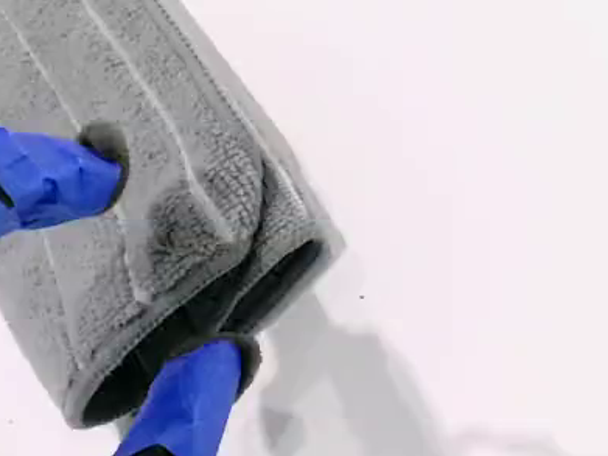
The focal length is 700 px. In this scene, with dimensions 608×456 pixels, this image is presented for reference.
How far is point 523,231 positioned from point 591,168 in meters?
0.02

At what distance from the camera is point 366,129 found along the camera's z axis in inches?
6.88

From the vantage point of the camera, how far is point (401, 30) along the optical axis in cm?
16.9

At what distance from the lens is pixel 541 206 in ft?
0.51

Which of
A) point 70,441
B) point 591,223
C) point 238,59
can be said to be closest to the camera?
point 591,223

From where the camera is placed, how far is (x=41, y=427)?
0.820 feet

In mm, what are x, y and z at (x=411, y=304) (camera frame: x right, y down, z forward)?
(26, 19, 171)

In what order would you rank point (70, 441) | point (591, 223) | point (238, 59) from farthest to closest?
point (70, 441) → point (238, 59) → point (591, 223)

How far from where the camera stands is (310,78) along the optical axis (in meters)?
0.18

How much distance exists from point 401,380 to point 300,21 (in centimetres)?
9.4

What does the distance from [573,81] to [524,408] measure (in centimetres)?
7.1

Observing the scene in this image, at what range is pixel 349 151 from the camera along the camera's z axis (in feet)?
0.58

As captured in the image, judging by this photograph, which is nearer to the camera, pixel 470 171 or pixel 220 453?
pixel 470 171

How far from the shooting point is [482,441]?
0.537 ft

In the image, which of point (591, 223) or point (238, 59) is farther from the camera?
point (238, 59)

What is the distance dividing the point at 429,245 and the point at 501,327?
25mm

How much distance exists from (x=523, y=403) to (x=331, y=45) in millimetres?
97

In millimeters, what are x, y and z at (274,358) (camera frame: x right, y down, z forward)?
(-8, 36, 193)

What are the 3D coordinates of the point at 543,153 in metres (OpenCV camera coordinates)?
(0.051, -0.016, 0.153)

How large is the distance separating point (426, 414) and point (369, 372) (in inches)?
0.69

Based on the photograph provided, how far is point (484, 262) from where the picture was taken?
161 millimetres

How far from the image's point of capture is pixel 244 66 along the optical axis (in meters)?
0.19

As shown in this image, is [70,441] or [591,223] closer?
[591,223]
